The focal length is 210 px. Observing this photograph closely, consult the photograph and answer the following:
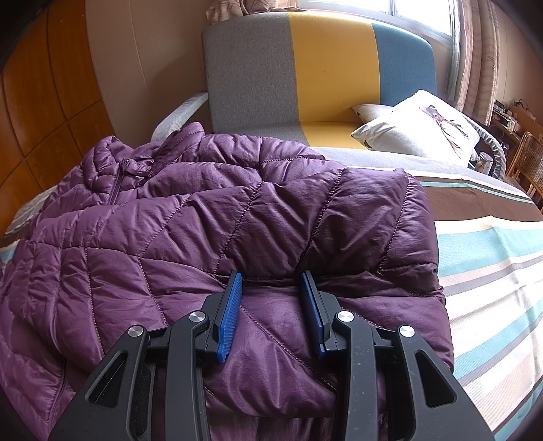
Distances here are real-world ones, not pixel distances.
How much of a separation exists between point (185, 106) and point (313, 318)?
0.768m

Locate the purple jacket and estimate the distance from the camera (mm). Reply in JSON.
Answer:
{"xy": [217, 231], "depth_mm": 131}

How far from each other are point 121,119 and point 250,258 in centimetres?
166.2

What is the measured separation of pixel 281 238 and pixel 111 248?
4.64 inches

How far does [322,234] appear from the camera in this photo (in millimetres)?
121

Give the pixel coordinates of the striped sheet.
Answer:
(492, 271)

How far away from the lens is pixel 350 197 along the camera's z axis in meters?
0.126

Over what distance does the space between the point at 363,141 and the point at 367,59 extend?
1.738 feet

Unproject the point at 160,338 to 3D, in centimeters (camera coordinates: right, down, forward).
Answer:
(-4.4, 4.5, 6.6)

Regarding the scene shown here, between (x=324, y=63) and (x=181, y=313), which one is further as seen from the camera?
(x=324, y=63)

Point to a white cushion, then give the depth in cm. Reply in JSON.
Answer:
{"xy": [417, 126], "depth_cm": 43.2}

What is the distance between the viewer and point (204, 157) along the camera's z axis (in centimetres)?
18.5

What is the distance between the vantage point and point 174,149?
197mm

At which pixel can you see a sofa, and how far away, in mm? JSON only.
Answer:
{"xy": [258, 68], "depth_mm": 683}

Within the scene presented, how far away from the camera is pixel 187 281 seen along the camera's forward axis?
11.0 centimetres

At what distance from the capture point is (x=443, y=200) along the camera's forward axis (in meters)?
0.182

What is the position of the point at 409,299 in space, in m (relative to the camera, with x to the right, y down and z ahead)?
(0.074, 0.040, 0.090)

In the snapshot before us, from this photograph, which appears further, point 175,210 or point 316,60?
point 316,60

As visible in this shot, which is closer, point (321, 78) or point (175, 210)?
point (175, 210)

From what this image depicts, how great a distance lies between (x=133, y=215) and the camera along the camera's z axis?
0.430 feet

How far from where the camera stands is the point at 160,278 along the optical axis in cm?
10.7
